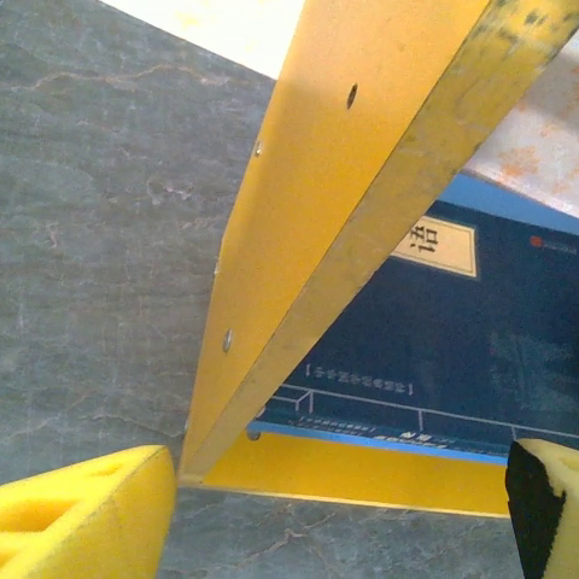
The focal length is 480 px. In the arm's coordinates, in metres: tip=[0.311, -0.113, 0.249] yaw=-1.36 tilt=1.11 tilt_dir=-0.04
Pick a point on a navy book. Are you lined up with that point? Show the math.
Navy book: at (463, 352)
Spot straight below the gripper: (169, 562)
Offset right in the image: about 0.096 m
Offset up in the image: about 0.078 m
Image right, in the arm's axes = (cos(yaw), sin(yaw)) = (cos(-1.36), sin(-1.36)) = (0.209, -0.978)
Image up, in the arm's axes = (-sin(yaw), cos(yaw)) = (0.978, 0.209)
Move = offset right * image right + offset up * image up = 0.096 * (0.209, -0.978) + 0.078 * (0.978, 0.209) = (0.096, -0.078) m
Goal = tip + move = (0.311, -0.113) + (0.096, -0.078) = (0.407, -0.191) m
Length of the move = sqrt(0.096^2 + (-0.078)^2) = 0.124 m
Lined up (within 0.02 m)? 0.124 >= 0.02, so no
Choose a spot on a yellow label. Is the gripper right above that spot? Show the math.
Yellow label: at (439, 244)
Spot straight below the gripper: (169, 562)
Offset right in the image: about 0.089 m
Offset up in the image: about 0.137 m
Image right, in the arm's axes = (cos(yaw), sin(yaw)) = (cos(-1.36), sin(-1.36)) = (0.209, -0.978)
Image up, in the arm's axes = (-sin(yaw), cos(yaw)) = (0.978, 0.209)
Move = offset right * image right + offset up * image up = 0.089 * (0.209, -0.978) + 0.137 * (0.978, 0.209) = (0.153, -0.058) m
Goal = tip + move = (0.311, -0.113) + (0.153, -0.058) = (0.464, -0.171) m
Length of the move = sqrt(0.153^2 + (-0.058)^2) = 0.164 m
Lined up (within 0.02 m)? 0.164 >= 0.02, so no
